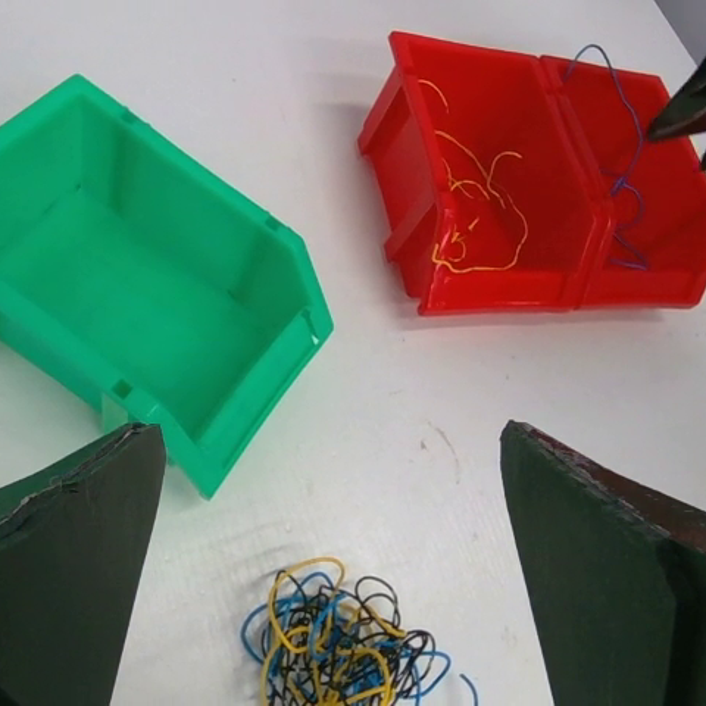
[request] Where does the two-compartment red bin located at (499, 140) sit, left or right, with respect to the gripper?
[reply] right
[request] Along the approach vector, what's the offset from the TCP to the two-compartment red bin (centimeters)?
[reply] 35.1 cm
